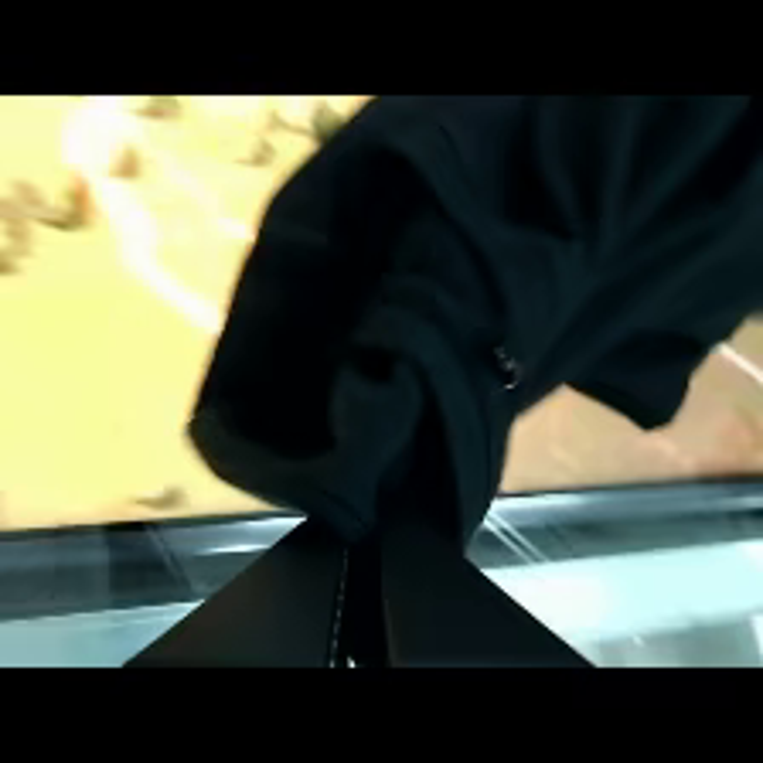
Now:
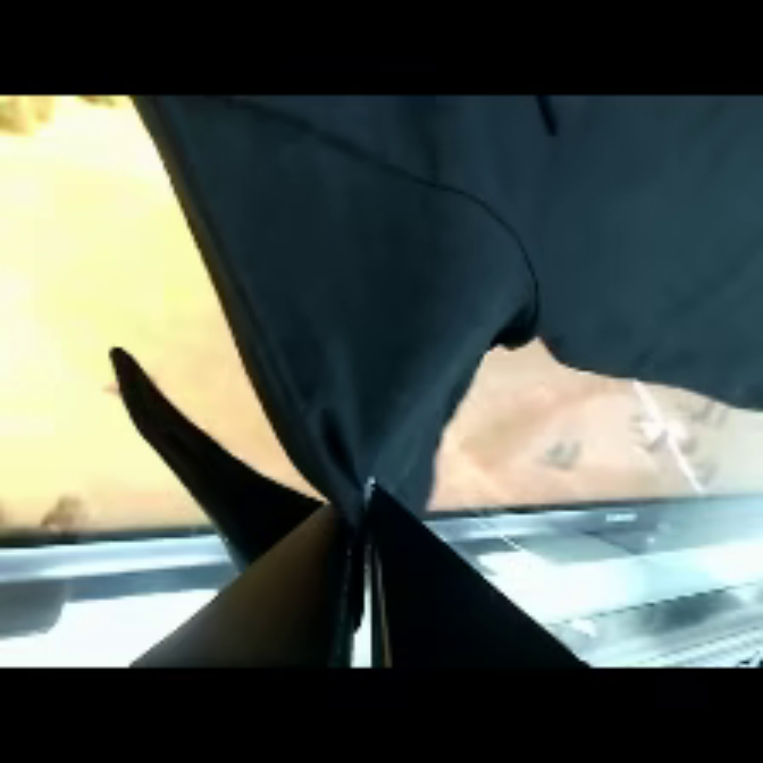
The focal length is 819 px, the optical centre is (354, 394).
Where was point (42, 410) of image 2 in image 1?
[131, 401]
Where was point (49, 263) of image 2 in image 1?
[110, 273]
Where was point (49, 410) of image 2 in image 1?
[137, 401]
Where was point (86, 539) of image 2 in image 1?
[195, 519]
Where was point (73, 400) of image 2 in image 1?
[156, 390]
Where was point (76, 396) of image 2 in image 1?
[158, 387]
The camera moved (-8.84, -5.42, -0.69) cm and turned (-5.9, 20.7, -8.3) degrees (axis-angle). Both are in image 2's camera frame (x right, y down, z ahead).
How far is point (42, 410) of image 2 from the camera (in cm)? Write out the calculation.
In image 1: (131, 401)
Lens distortion: small
Without the rotation = (131, 401) rotated by (5.9, -20.7, 8.3) degrees = (-233, 246)
Parallax in x = -233 − 42 = -275 px
Pixels from centre = -233 − 354 = -587 px
Depth = (focal length × move right − pixels from centre × move ahead) ÷ parallax = (819 × (-8.84) − (-587) × (-0.69)) ÷ (-275) = (-7239.96 − 405.03) ÷ (-275) = -7644.99 ÷ (-275) = 27.8 cm
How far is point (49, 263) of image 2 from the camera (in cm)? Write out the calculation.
In image 1: (110, 273)
Lens distortion: small
Without the rotation = (110, 273) rotated by (5.9, -20.7, 8.3) degrees = (-247, 84)
Parallax in x = -247 − 49 = -296 px
Pixels from centre = -247 − 354 = -601 px
Depth = (focal length × move right − pixels from centre × move ahead) ÷ parallax = (819 × (-8.84) − (-601) × (-0.69)) ÷ (-296) = (-7239.96 − 414.69) ÷ (-296) = -7654.65 ÷ (-296) = 25.9 cm
